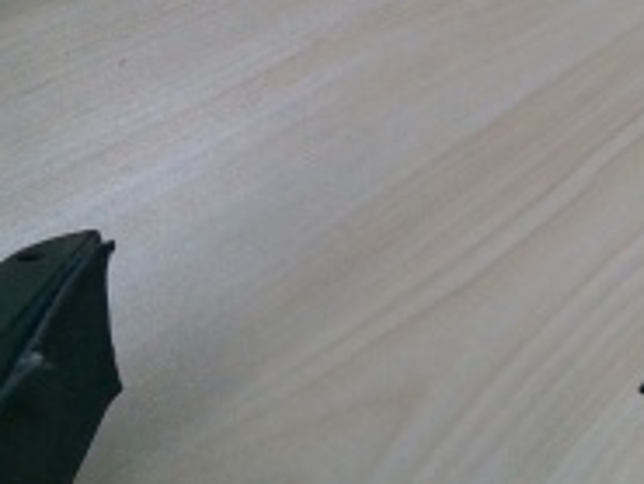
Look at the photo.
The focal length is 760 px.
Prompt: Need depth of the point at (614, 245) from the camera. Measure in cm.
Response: 18.9 cm.

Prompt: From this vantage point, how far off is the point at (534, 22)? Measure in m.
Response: 0.208 m.

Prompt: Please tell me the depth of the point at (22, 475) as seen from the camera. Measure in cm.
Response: 7.4 cm.

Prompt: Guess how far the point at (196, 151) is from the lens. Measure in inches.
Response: 6.2 in.

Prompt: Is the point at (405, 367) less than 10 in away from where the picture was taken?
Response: Yes.

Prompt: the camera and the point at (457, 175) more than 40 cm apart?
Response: No.

